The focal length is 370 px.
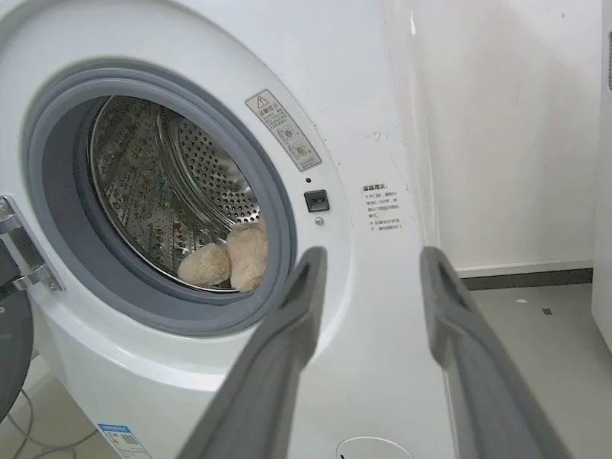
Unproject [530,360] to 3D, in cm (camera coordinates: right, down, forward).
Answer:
(45.0, 26.5, 66.4)

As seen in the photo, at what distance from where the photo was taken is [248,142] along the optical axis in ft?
1.23

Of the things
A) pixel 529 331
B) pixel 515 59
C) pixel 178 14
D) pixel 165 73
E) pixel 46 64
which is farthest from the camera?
pixel 529 331

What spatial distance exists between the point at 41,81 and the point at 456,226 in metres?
0.78

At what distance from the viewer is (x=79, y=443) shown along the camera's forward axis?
86.5cm

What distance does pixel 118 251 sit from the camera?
59.7cm

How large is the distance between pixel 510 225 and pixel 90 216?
0.82 m

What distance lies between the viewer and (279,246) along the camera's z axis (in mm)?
413

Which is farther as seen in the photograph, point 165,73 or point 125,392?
point 125,392

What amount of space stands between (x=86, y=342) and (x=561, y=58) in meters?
0.95

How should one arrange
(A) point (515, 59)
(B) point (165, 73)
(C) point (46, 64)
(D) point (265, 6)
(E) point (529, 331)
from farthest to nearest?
1. (E) point (529, 331)
2. (A) point (515, 59)
3. (C) point (46, 64)
4. (B) point (165, 73)
5. (D) point (265, 6)

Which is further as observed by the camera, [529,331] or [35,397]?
[35,397]

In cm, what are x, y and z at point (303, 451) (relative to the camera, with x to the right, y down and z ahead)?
(-0.3, 33.7, 55.1)

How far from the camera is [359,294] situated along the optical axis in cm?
38.8

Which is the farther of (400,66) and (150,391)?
(150,391)

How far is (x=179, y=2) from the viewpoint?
0.32 metres

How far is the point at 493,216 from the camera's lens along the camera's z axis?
0.80m

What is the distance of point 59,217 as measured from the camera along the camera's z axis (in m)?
0.52

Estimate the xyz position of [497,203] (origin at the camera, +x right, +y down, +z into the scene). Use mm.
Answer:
(441, -61, 787)

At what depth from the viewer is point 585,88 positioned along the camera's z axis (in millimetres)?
634

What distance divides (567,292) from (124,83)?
95.0 cm

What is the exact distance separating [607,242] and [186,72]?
68.5 cm

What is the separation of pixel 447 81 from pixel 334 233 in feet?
1.71
